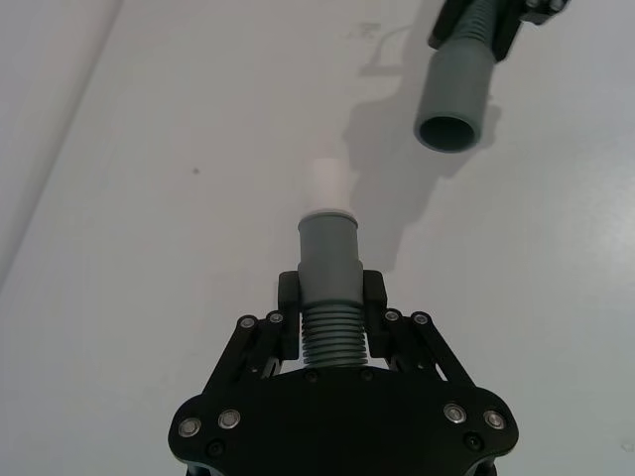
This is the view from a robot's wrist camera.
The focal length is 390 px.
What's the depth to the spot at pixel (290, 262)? 28.3 cm
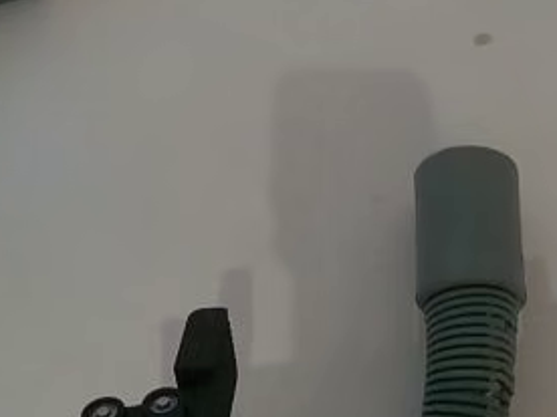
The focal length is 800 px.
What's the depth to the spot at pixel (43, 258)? 25.2 cm
